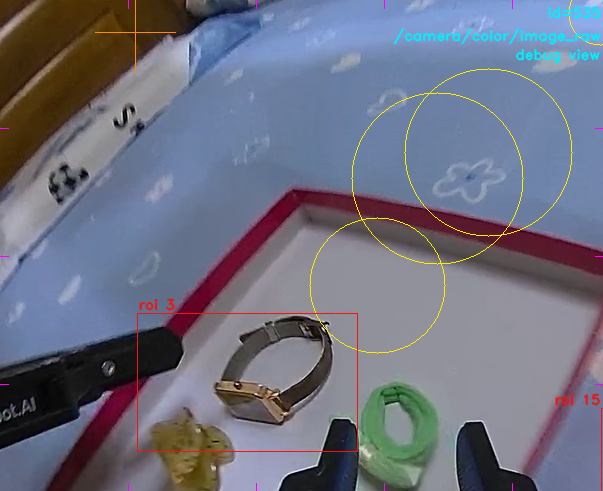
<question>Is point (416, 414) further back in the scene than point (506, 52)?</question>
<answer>No.</answer>
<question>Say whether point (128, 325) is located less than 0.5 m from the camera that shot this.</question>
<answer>Yes.</answer>
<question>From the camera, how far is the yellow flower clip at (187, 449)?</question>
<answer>Estimated at 0.204 m.</answer>
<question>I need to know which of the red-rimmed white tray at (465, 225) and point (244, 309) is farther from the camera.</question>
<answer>Point (244, 309) lies farther out.</answer>
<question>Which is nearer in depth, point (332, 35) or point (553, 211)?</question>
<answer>Point (553, 211) sits closer.</answer>
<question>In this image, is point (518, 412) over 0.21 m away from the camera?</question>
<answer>No.</answer>
